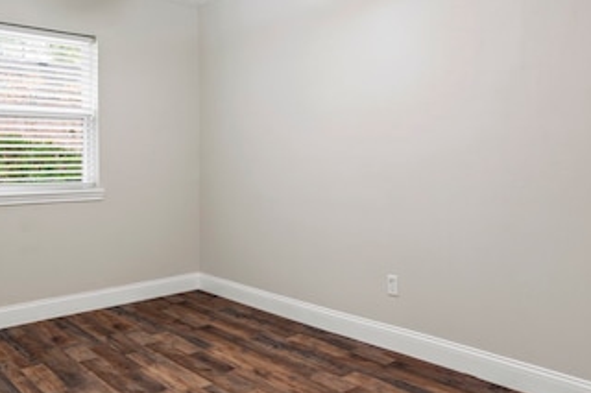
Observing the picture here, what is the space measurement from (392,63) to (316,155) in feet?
2.79

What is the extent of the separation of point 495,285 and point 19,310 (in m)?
3.11

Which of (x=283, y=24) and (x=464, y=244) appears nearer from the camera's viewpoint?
(x=464, y=244)

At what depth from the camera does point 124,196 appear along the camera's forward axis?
437 cm

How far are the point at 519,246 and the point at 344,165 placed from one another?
1199mm

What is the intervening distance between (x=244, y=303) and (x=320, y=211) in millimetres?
1132

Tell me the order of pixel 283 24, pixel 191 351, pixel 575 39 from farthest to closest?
pixel 283 24 → pixel 191 351 → pixel 575 39

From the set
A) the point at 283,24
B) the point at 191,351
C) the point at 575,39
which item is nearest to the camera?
the point at 575,39

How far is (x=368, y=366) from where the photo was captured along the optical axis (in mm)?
3272

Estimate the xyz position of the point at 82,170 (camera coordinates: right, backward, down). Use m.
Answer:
(-1.70, -4.19, -0.21)

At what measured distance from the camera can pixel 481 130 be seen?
3053 mm

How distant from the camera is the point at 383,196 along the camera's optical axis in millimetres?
3511

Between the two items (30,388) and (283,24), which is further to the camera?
(283,24)

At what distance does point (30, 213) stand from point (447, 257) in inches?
112

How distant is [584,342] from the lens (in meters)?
2.79

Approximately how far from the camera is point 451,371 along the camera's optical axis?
127 inches

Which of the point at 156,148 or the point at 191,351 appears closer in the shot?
the point at 191,351

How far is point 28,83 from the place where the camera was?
3.79 metres

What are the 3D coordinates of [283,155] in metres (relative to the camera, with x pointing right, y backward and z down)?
(-0.11, -4.12, -0.31)

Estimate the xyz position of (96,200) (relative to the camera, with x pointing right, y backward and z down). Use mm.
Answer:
(-1575, -4194, 25)

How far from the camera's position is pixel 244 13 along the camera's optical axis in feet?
14.2

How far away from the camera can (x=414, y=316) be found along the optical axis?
3416 millimetres

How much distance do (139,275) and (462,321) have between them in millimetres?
2559
